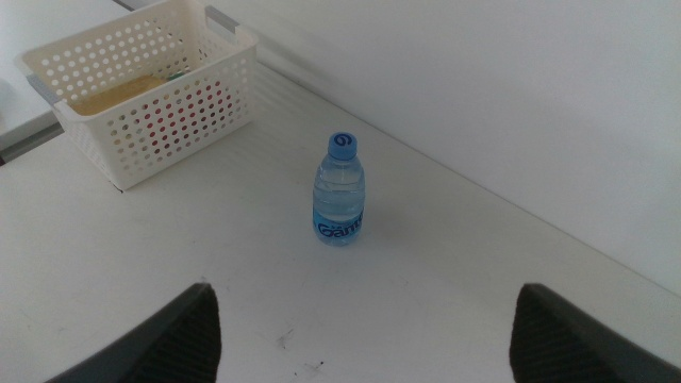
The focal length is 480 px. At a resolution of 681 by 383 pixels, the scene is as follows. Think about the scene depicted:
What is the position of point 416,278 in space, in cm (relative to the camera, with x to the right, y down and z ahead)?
(10.4, 10.5, 60.2)

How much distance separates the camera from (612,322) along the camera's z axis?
580 millimetres

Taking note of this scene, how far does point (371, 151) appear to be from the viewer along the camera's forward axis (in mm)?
755

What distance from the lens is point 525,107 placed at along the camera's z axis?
596 millimetres

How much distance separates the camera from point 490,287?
60.0cm

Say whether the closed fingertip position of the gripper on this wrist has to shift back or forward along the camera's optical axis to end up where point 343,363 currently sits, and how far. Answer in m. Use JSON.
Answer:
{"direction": "forward", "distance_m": 0.402}

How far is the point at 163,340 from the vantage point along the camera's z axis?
0.088 metres

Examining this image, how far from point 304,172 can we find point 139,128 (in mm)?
234

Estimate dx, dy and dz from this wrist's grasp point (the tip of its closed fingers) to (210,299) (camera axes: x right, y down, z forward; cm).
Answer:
(-3.6, -0.8, -0.8)

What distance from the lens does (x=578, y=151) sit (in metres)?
0.584

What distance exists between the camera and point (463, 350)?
0.542 metres

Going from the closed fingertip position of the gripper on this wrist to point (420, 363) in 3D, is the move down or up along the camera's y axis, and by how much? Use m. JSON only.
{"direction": "down", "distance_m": 0.153}

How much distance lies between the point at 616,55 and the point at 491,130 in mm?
182

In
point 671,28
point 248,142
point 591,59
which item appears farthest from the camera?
point 248,142

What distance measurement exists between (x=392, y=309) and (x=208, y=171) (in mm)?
329

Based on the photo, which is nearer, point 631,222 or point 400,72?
point 631,222

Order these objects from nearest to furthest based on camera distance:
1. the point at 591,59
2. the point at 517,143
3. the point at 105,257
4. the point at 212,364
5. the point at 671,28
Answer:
the point at 212,364, the point at 671,28, the point at 591,59, the point at 105,257, the point at 517,143

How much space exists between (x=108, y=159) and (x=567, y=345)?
597 millimetres

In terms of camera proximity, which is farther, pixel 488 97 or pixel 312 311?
pixel 488 97

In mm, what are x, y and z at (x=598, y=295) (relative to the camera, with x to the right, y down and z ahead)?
(332, 126, 604)

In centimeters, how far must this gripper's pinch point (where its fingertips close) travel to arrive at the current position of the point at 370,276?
48.6

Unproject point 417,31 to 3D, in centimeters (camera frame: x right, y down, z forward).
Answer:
(11.0, -21.4, 63.2)

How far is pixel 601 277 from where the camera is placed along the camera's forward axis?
0.624m

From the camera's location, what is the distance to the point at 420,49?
0.645 metres

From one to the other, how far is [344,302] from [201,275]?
0.574 ft

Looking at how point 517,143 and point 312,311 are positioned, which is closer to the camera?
point 312,311

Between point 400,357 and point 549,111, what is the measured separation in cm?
33.9
